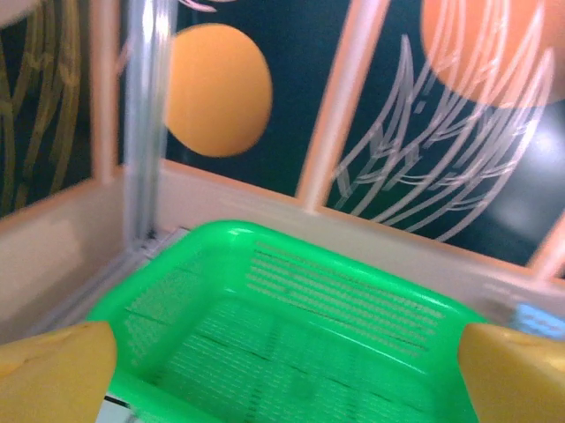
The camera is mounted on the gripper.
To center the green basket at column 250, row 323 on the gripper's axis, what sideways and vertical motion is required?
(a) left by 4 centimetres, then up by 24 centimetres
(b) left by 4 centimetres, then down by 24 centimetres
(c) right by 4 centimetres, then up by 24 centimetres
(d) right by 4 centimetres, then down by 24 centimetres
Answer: (b) left by 4 centimetres, then down by 24 centimetres
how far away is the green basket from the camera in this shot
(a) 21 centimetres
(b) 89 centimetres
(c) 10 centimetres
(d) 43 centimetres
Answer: (d) 43 centimetres
